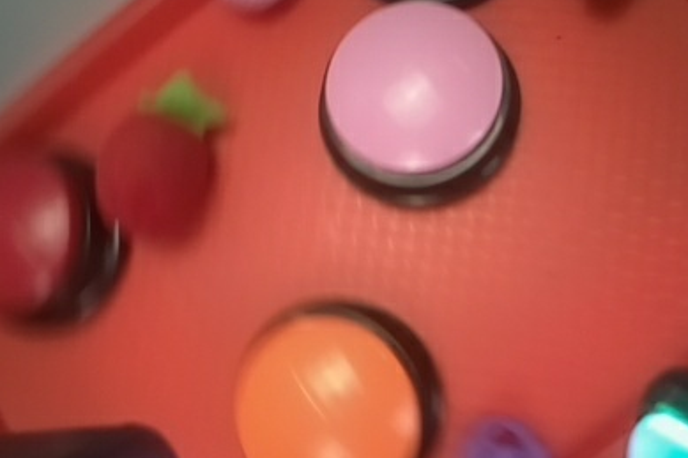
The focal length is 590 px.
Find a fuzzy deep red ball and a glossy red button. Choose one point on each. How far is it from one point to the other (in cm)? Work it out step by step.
Fuzzy deep red ball: pixel (158, 175), depth ≈ 24.0 cm
Glossy red button: pixel (9, 234), depth ≈ 24.8 cm
Offset across the image ≈ 7.5 cm
Depth offset = 24.8 − 24.0 = 0.8 cm
Distance = √(offset across the image² + depth offset²) = √(7.5² + 0.8²) = 7.5 cm
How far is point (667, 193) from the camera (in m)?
0.248
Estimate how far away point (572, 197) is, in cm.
25.3
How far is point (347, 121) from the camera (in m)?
0.231
